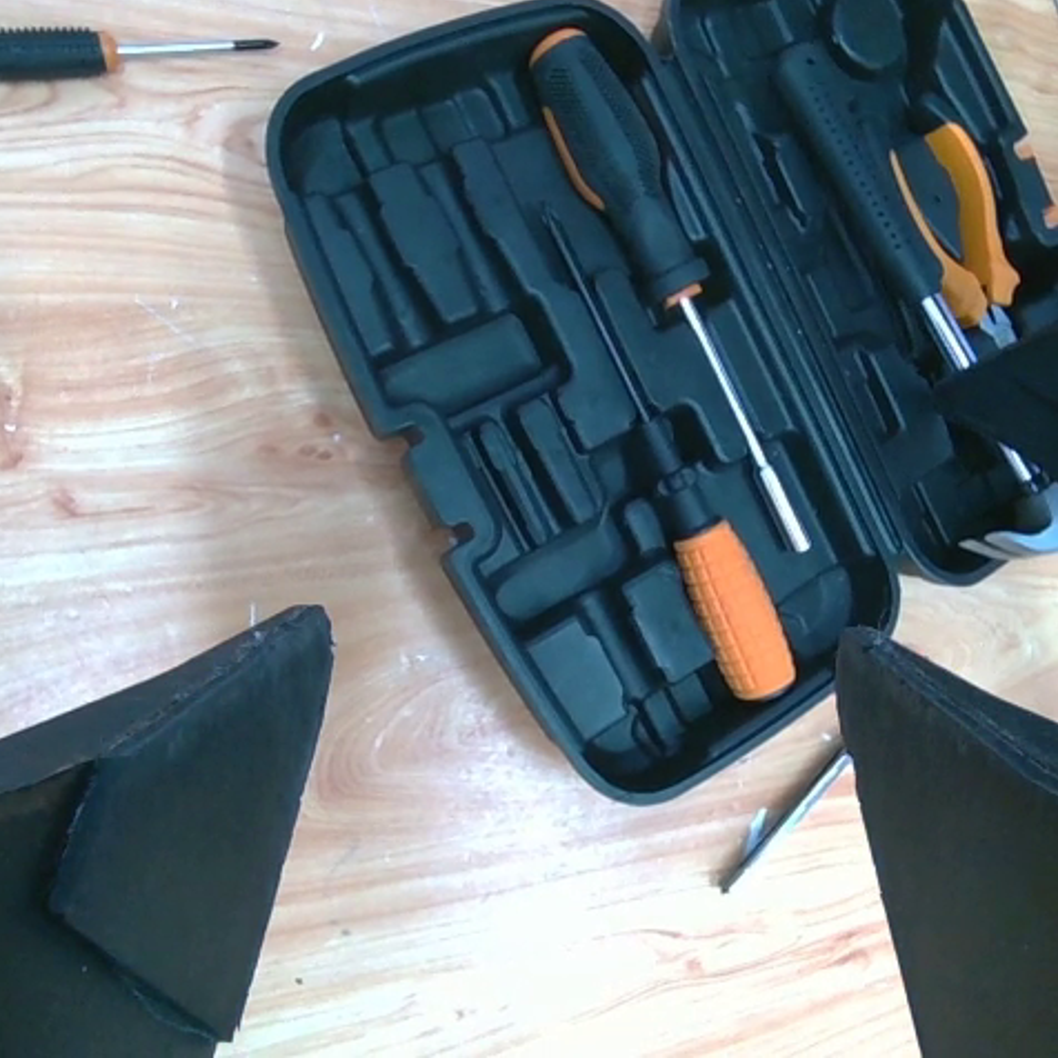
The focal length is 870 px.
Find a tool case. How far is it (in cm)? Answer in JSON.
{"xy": [414, 163], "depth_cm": 28.2}
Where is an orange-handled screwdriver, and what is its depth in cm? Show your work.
Position in the image: (725, 585)
Edges: (555, 215), (774, 696)
Span in the image = √((774 - 555)² + (696 - 215)²) = 529 px
Actual span ≈ 18.0 cm
Depth = focal length × actual span / span in the image = 870 × 18.0 / 529 = 29.6 cm
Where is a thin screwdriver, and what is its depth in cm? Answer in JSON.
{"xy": [605, 145], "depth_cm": 28.9}
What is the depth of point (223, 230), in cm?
27.5
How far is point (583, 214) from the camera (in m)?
0.302
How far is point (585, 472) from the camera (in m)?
0.292
